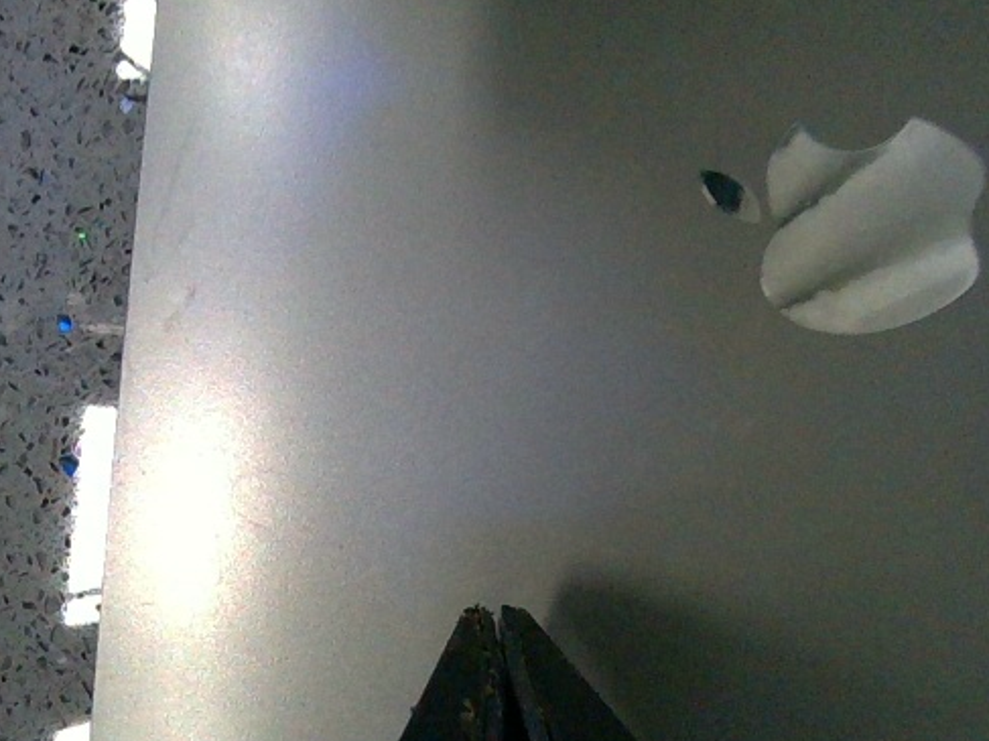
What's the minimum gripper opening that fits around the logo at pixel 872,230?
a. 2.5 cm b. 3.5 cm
a.
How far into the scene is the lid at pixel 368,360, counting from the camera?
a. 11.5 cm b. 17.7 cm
a.
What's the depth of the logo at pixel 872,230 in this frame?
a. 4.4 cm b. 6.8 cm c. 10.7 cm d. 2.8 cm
c.
